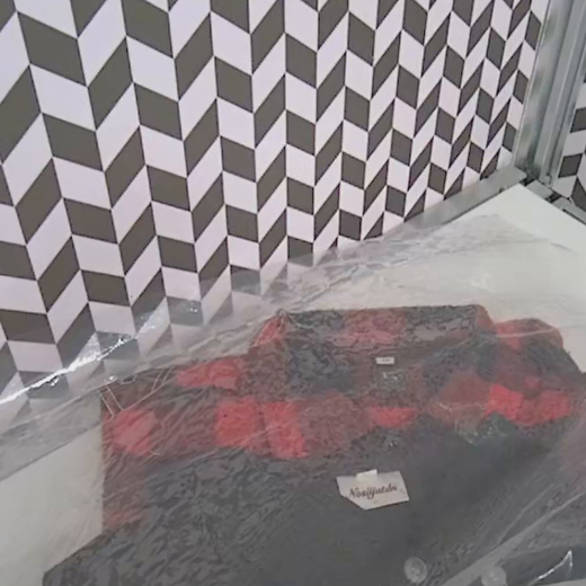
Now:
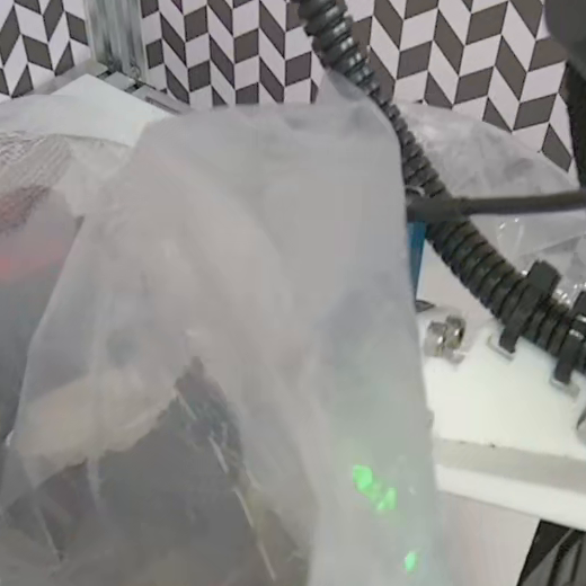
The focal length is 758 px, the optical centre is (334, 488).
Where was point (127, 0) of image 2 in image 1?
[562, 115]
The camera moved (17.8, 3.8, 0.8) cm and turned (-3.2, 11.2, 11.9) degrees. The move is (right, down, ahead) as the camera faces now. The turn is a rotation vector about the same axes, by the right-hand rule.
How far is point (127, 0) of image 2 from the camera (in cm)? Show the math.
In image 1: (562, 115)
Lens distortion: small, but non-square pixels can throw off triangulation
Depth ≈ 61.2 cm
